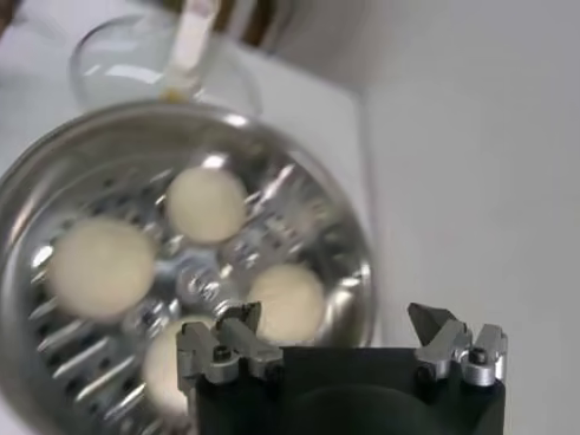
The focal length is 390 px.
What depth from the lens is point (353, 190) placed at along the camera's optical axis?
703 millimetres

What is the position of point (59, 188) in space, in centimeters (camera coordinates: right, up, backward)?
(-18.8, 2.4, -33.4)

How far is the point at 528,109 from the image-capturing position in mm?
454

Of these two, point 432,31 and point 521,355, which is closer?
point 521,355

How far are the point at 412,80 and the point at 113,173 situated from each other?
56.6 cm

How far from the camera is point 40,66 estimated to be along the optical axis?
55.4 cm

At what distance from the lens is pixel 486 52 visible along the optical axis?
55.3 centimetres

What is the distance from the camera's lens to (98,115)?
1.081 ft

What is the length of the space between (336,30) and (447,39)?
52.7 centimetres

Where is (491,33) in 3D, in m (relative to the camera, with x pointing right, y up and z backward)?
(0.294, 0.267, -0.549)

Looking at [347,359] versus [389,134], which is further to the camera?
[389,134]

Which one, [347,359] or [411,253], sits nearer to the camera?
[347,359]

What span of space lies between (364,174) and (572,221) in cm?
40.2

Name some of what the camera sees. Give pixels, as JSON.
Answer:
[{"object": "baozi", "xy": [206, 201]}, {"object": "steamer", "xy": [6, 201]}]

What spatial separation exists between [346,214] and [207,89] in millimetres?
371

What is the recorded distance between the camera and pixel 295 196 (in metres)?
0.431

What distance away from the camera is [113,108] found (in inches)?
13.22

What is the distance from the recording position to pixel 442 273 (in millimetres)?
528
